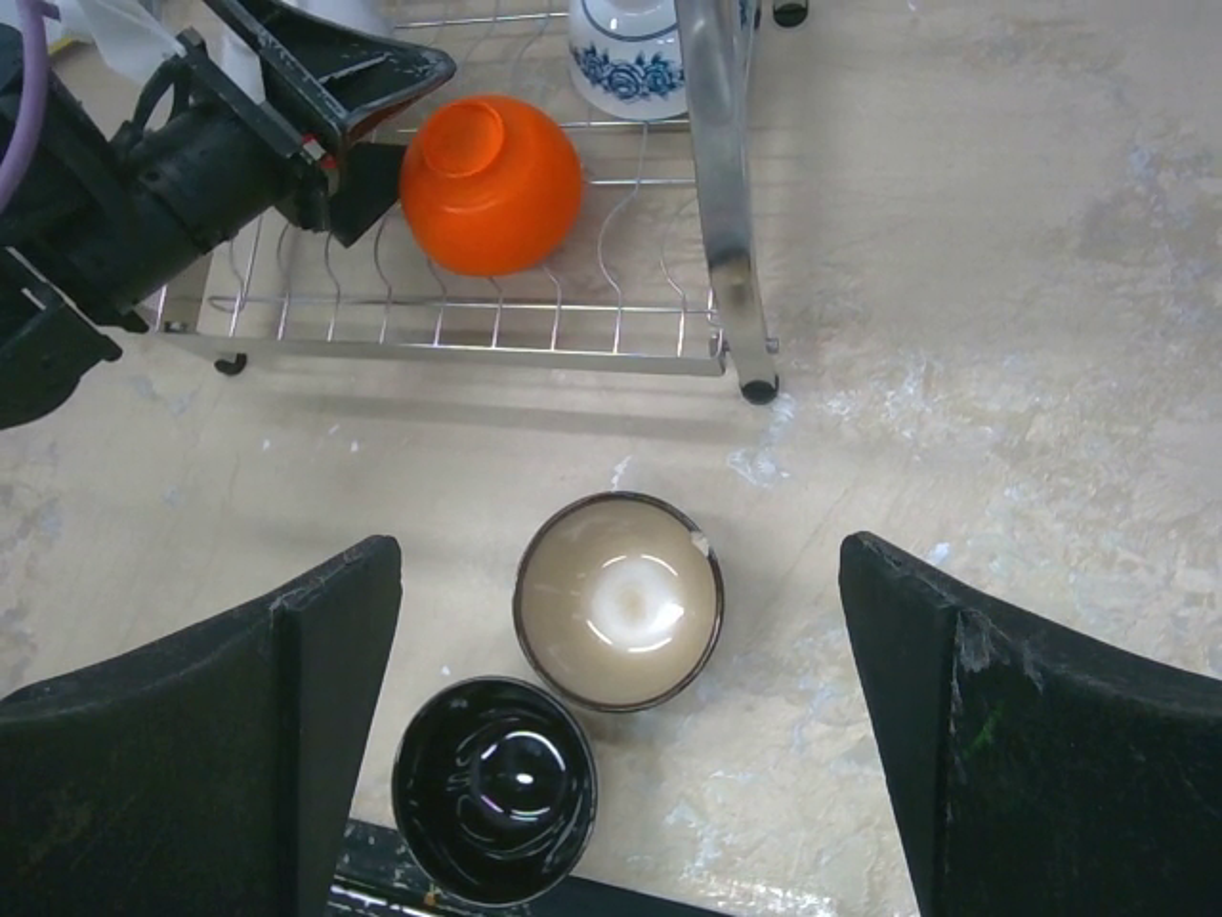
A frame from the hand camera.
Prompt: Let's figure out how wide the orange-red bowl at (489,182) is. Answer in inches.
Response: 4.1 in

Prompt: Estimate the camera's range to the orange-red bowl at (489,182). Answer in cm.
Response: 41.1 cm

